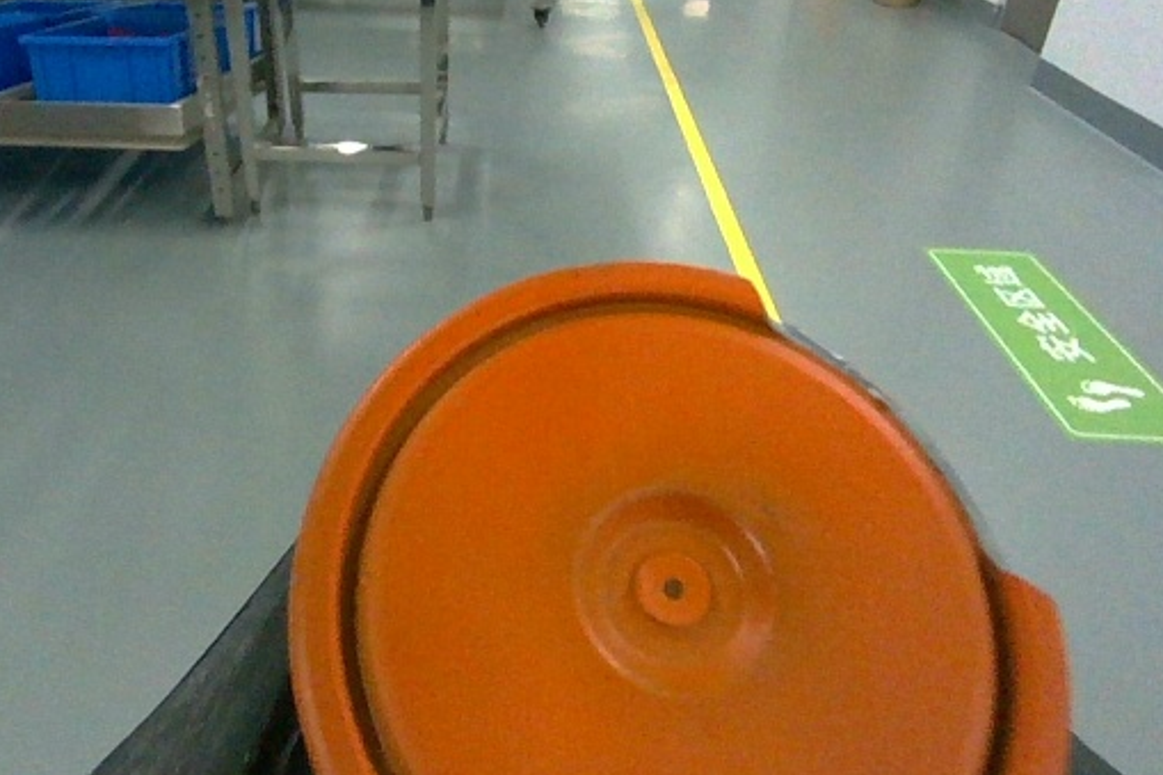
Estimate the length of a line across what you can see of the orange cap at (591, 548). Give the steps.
Actual span ≈ 5.1 cm
Edge pixels: (298, 548), (979, 548)
Span in the image = 979 − 298 = 681 px
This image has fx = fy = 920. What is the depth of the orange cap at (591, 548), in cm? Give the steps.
Depth = focal length × actual span / span in the image = 920 × 5.1 / 681 = 6.9 cm
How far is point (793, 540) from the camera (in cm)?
6.9
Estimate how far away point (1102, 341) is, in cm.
200.7
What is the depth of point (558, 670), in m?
0.068
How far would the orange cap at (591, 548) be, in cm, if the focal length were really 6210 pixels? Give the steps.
Depth = focal length × actual span / span in the image = 6210 × 5.1 / 681 = 46.5 cm
